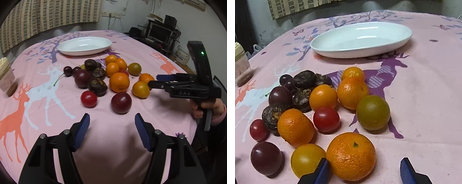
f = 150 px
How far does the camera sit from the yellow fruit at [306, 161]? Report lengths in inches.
That's 4.7 inches.
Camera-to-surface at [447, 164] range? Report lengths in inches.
It's roughly 4.4 inches from the lens.
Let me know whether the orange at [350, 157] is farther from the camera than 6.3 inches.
no
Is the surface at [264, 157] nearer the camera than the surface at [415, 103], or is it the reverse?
The surface at [264, 157] is the nearer one.
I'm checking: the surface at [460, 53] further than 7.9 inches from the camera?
yes
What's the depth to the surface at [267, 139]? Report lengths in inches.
Roughly 7.5 inches.
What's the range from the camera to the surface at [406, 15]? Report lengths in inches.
About 24.6 inches.
